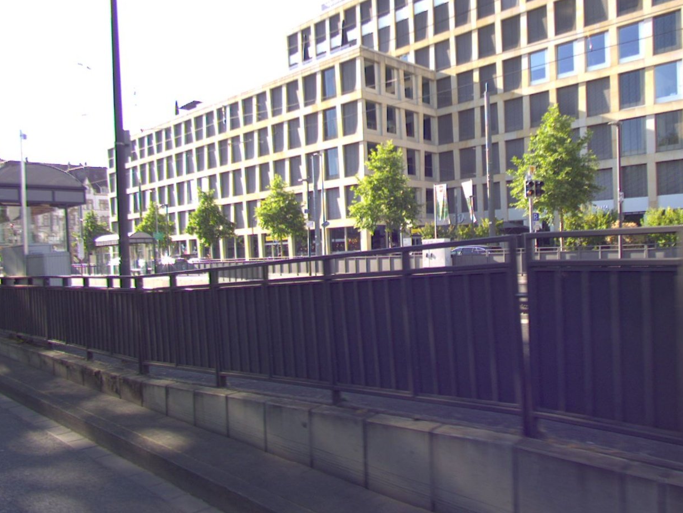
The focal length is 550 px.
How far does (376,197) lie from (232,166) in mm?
30681

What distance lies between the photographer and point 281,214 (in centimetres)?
4793

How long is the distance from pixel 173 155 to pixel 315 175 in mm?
36503

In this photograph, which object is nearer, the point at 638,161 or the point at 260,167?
the point at 638,161

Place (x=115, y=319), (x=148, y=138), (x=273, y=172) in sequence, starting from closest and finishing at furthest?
1. (x=115, y=319)
2. (x=273, y=172)
3. (x=148, y=138)

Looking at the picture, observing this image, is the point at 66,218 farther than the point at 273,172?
No

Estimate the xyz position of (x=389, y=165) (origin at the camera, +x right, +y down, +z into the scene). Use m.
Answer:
(3.48, -6.25, 39.19)

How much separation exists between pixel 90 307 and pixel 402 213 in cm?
3280

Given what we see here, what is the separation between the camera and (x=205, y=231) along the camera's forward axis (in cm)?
5838

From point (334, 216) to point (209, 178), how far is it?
75.5 ft

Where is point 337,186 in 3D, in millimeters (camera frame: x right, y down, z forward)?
(-213, -6411, 52675)

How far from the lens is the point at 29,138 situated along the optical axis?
888 centimetres

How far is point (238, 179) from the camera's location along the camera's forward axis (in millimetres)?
65581

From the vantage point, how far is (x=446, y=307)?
13.2 metres

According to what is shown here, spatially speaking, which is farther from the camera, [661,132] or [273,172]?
[273,172]

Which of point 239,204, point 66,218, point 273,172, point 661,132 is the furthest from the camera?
point 239,204

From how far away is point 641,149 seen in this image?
4213cm

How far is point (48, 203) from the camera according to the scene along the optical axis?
11.5m

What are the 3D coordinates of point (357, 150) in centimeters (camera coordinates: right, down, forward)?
(154, -941, 5104)

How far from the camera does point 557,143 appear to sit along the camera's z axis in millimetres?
28786

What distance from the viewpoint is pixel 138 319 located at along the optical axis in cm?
565

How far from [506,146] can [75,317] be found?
162ft

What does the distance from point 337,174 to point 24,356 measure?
4612 cm
